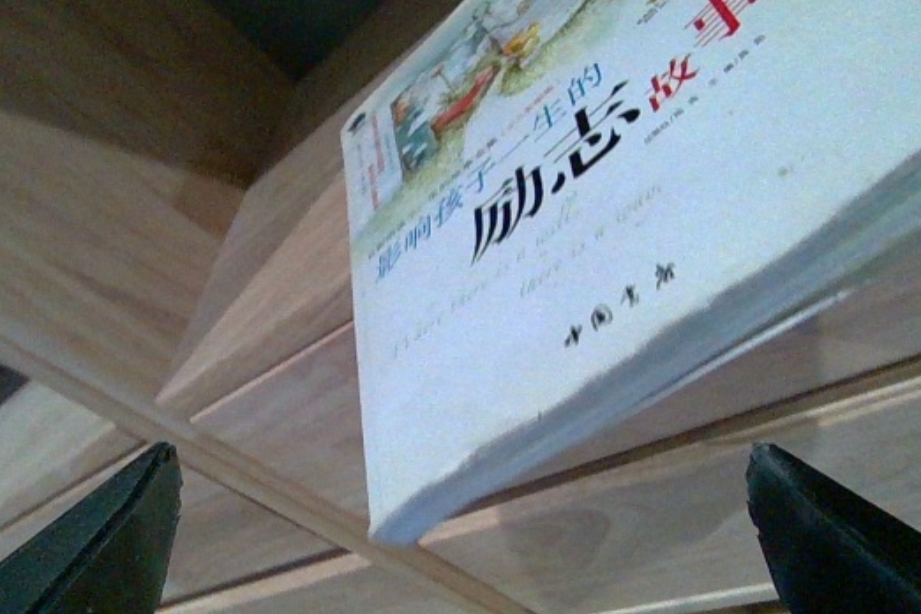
Q1. In end-effector terms, how much left/right and up/down until the tool tip points at the book near (632, 182)?
(a) left 41mm, then up 18mm
(b) right 41mm, then up 18mm
A1. (b)

Q2. Going 38mm along the direction the fingers point: short of the book near (632, 182) still?
(a) No
(b) Yes
A2. (b)

